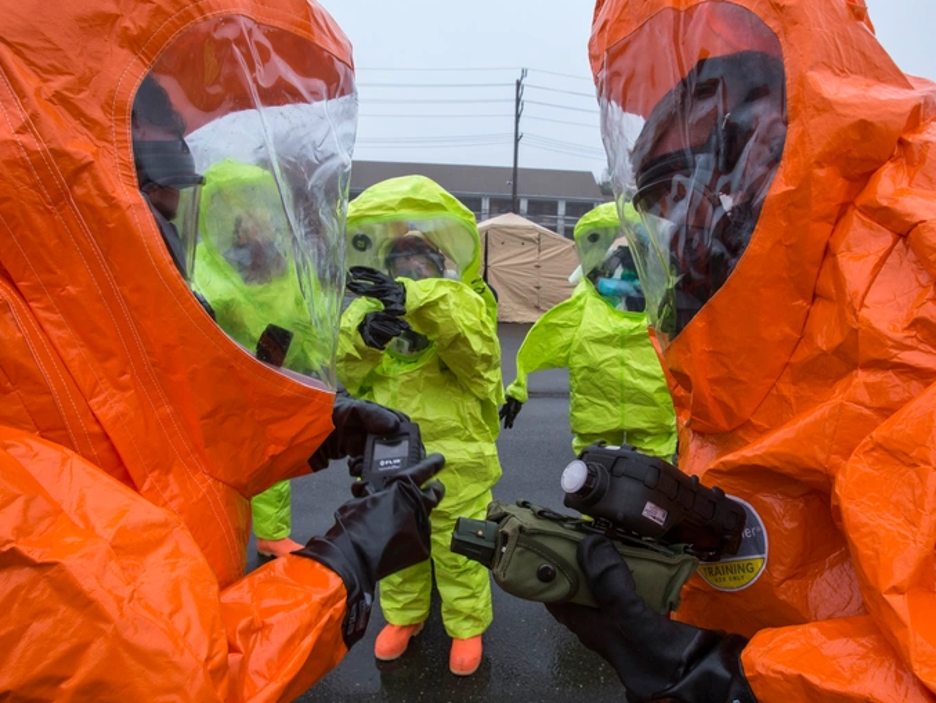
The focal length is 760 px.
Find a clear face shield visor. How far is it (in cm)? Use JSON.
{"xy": [253, 184], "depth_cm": 84.5}
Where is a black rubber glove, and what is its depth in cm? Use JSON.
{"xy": [671, 662], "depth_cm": 72.3}
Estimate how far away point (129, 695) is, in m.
0.521
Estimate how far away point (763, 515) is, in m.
0.759
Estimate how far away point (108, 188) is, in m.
0.611
